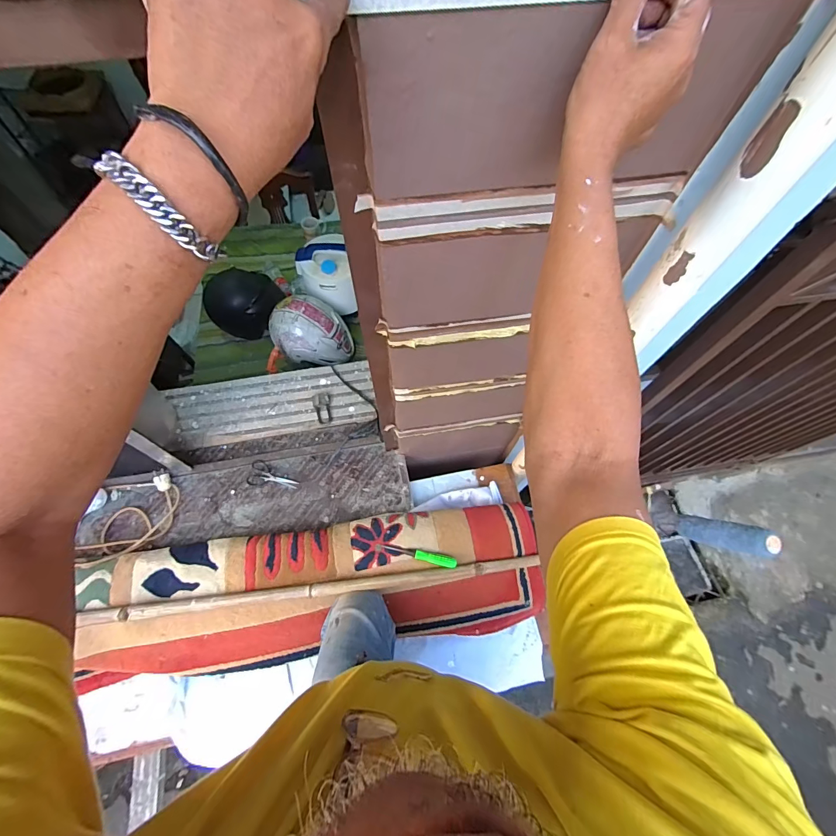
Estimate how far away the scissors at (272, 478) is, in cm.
106.2
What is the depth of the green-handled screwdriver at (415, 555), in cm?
88.2
